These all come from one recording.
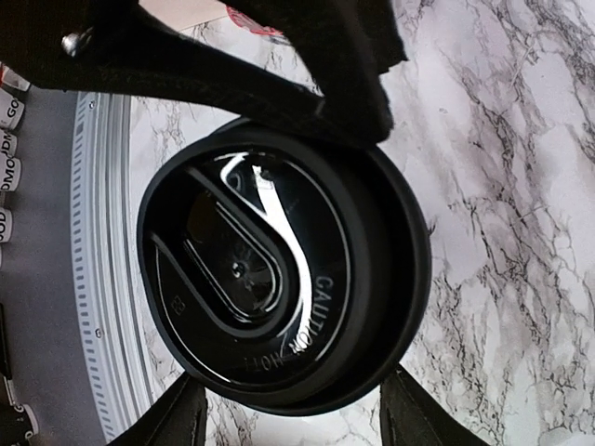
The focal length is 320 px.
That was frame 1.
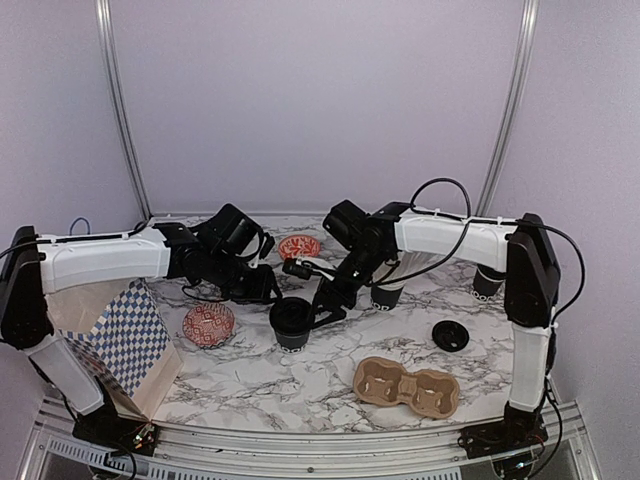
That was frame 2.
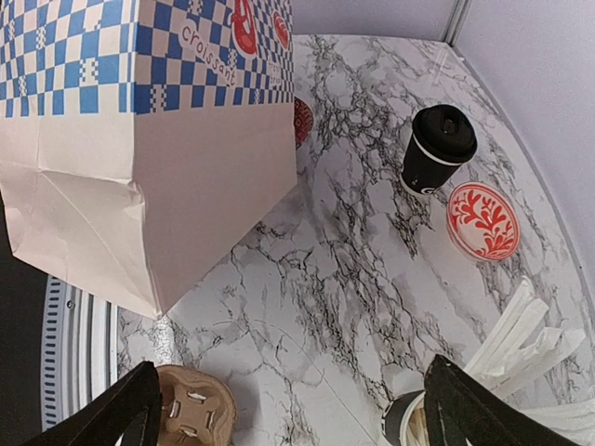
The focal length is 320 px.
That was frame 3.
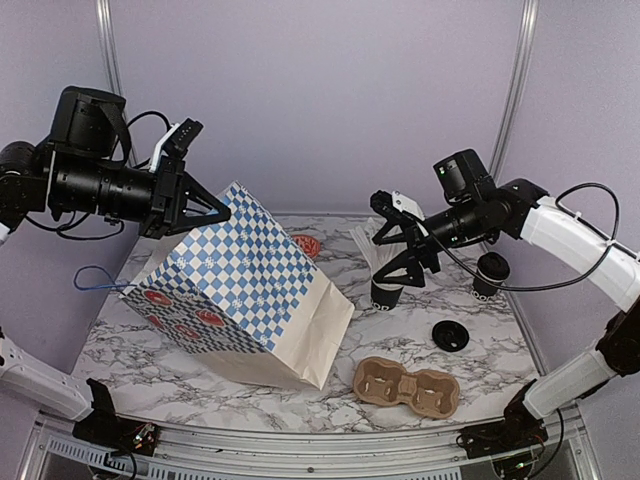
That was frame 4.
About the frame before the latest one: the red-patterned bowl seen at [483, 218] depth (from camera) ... 40.5 cm
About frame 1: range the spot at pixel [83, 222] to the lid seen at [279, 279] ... 33.5 cm
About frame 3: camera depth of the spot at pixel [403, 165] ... 42.9 cm
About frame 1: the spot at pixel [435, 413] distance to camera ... 6.2 cm
